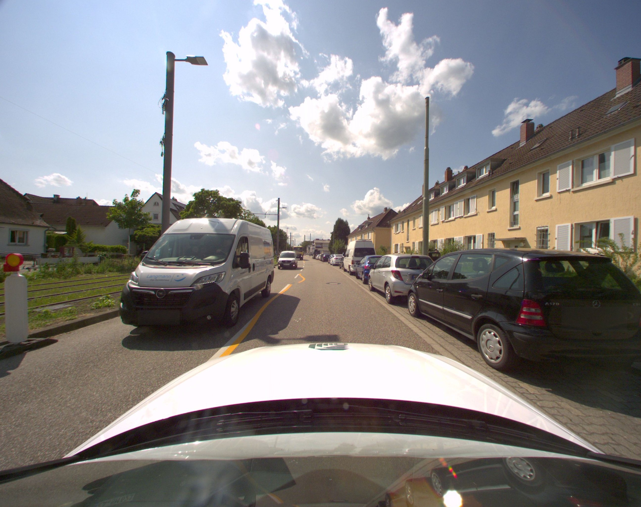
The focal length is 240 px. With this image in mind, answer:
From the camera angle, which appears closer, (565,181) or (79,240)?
(565,181)

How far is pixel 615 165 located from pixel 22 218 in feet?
143

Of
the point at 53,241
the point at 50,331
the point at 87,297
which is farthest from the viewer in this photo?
the point at 53,241

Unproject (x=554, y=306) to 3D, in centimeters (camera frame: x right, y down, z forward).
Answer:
(260, 61, 272)

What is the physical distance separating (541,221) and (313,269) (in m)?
16.5

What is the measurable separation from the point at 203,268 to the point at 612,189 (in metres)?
15.0

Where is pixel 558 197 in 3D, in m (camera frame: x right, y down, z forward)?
(11.37, -2.60, 11.67)

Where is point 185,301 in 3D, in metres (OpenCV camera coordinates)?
(-2.61, 0.92, 4.48)

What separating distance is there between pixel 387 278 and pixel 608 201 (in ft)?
34.0

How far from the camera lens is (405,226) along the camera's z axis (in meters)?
31.1

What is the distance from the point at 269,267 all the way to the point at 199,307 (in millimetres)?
3952

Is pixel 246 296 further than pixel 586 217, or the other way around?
pixel 586 217

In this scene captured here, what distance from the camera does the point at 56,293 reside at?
8.81 m

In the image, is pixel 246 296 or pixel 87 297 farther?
pixel 87 297

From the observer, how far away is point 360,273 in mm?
13121

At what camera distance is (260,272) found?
725 cm

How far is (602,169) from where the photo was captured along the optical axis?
33.2ft

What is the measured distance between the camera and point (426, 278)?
5.03m

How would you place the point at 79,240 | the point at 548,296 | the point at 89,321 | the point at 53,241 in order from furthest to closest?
the point at 53,241 → the point at 79,240 → the point at 89,321 → the point at 548,296

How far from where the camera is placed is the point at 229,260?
18.0 ft

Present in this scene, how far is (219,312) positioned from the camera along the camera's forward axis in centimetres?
490

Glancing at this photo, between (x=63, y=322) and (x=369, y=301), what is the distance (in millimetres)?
7297

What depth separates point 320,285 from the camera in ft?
37.0
